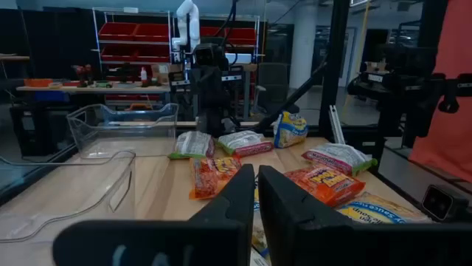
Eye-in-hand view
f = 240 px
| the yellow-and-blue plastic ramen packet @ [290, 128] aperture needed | 9.9 cm. |
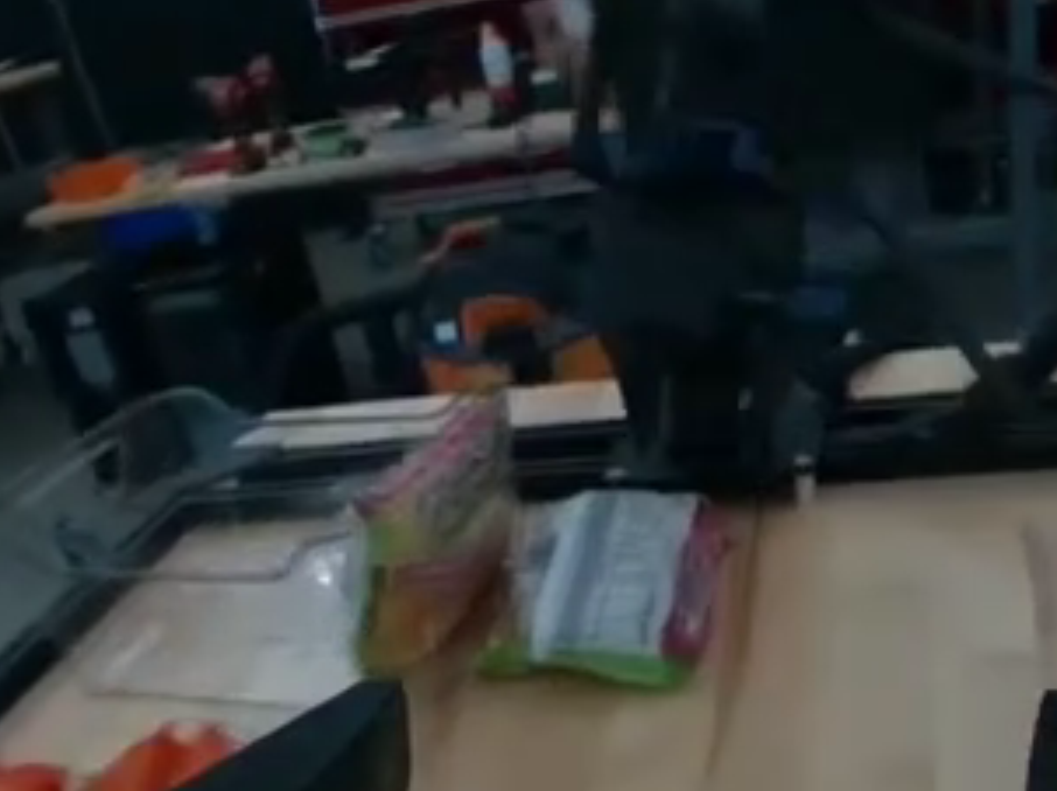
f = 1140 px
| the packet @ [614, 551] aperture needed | 10.2 cm. |
